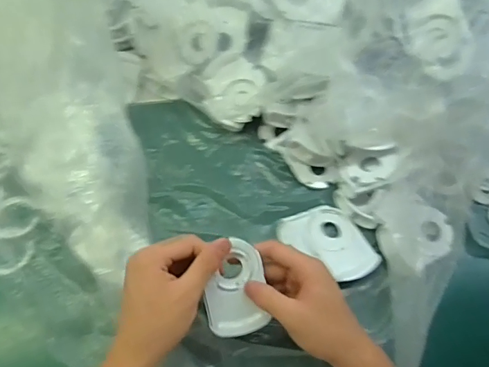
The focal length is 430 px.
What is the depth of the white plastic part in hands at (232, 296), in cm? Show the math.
Edges: (230, 236), (245, 335)
Physical span ~ 8.9 cm
Apparent span = sqrt((245 - 230)**2 + (335 - 236)**2) = 100 px
Distance from the camera = focal length * physical span / apparent span = 430 * 8.9 / 100 = 38.3 cm
